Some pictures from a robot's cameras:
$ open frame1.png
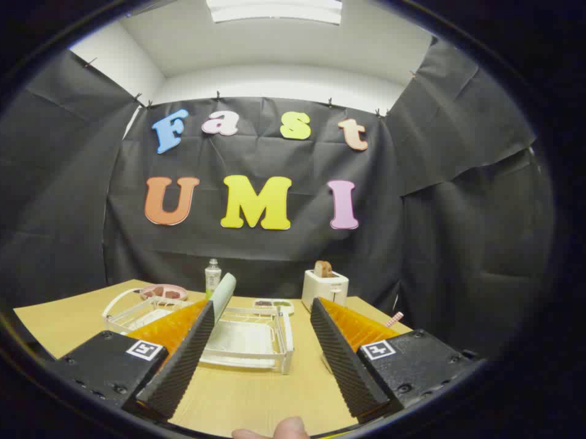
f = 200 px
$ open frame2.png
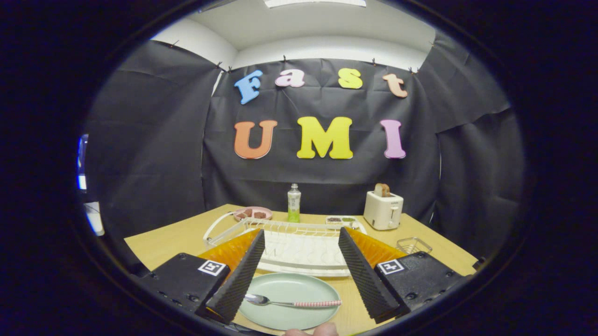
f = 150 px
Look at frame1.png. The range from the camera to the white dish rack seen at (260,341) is 41.2 cm.
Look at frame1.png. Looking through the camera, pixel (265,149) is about 107.0 cm away.
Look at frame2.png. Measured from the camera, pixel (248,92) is 101.1 cm away.
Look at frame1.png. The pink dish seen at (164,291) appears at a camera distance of 67.7 cm.
